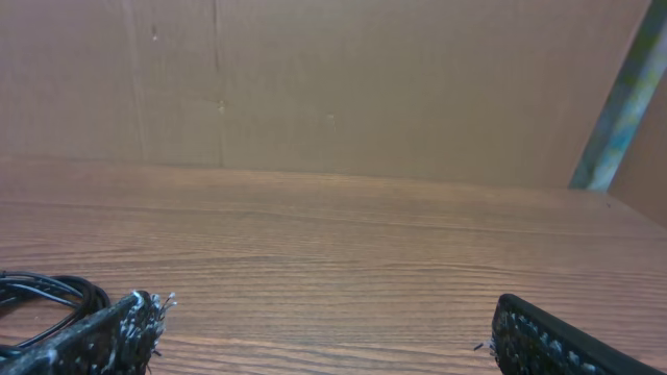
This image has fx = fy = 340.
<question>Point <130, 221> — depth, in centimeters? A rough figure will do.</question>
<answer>approximately 45 centimeters</answer>
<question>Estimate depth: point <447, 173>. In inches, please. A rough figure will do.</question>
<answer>approximately 25 inches</answer>
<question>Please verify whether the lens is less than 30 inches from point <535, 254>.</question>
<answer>yes</answer>
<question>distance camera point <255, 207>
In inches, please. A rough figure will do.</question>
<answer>approximately 20 inches</answer>
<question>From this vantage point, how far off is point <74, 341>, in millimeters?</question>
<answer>approximately 64 millimeters</answer>
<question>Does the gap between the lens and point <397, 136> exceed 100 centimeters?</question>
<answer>no</answer>
